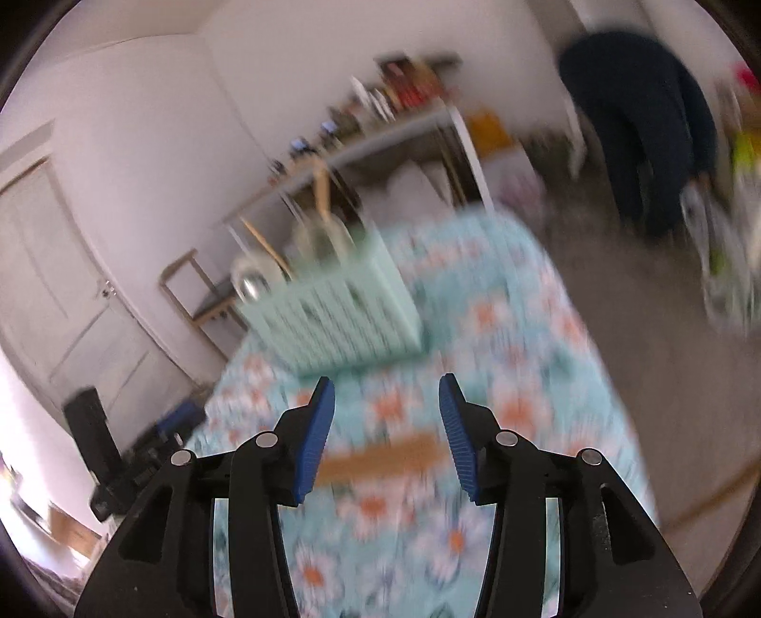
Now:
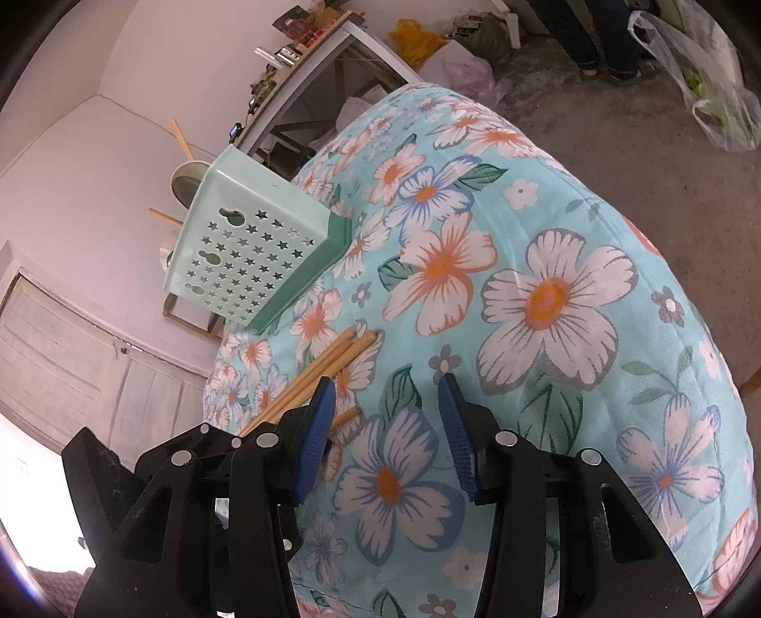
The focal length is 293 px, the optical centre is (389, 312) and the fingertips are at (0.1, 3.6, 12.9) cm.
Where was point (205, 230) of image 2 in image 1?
[320, 287]
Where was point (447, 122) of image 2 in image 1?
[536, 293]
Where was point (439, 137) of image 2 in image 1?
[529, 306]
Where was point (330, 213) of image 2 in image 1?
[418, 315]
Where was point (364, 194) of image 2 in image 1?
[451, 314]
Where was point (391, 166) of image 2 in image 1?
[483, 307]
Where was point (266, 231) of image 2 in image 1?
[371, 313]
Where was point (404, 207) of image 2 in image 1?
[495, 358]
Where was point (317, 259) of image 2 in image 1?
[398, 353]
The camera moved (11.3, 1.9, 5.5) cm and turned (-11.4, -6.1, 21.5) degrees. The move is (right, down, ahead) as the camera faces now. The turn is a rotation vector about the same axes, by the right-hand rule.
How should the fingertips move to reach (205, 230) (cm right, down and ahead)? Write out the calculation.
Match in image 1: (320, 287)
Lens distortion: too large to triangulate
Estimated depth ≈ 21.3 cm
Right of the camera ≈ -16.1 cm
Down from the camera ≈ -7.2 cm
Offset = (right, down, depth) - fingertips = (-16.1, -7.2, 21.3) - (0.1, 3.6, 12.9) = (-16.2, -10.8, 8.4) cm
Between the fingers? no
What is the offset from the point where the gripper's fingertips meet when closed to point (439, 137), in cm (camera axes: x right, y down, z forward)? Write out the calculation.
Match in image 1: (529, 306)
Lens distortion: too large to triangulate
Estimated depth ≈ 20.4 cm
Right of the camera ≈ 4.0 cm
Down from the camera ≈ -14.2 cm
Offset = (right, down, depth) - fingertips = (4.0, -14.2, 20.4) - (0.1, 3.6, 12.9) = (3.9, -17.8, 7.5) cm
Between the fingers? no
